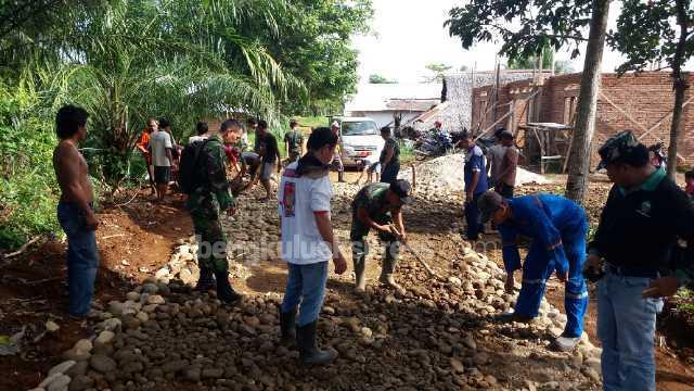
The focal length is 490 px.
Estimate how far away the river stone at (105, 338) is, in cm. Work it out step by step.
Edge pixels: (94, 341), (115, 335)
Real span ≈ 14.6 cm
Apparent span = √((115 - 94)² + (341 - 335)²) = 22 px
Depth = focal length × real span / apparent span = 490 × 14.6 / 22 = 325.2 cm
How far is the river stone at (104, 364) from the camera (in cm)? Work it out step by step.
Edge pixels: (89, 360), (115, 367)
Real span ≈ 16.6 cm
Apparent span = √((115 - 89)² + (367 - 360)²) = 27 px
Depth = focal length × real span / apparent span = 490 × 16.6 / 27 = 301.3 cm
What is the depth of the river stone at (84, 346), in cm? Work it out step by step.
Edge pixels: (74, 345), (93, 347)
Real span ≈ 12.2 cm
Apparent span = √((93 - 74)² + (347 - 345)²) = 19 px
Depth = focal length × real span / apparent span = 490 × 12.2 / 19 = 314.6 cm
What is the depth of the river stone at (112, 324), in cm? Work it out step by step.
Edge pixels: (101, 327), (121, 322)
Real span ≈ 14.6 cm
Apparent span = √((121 - 101)² + (327 - 322)²) = 21 px
Depth = focal length × real span / apparent span = 490 × 14.6 / 21 = 340.7 cm
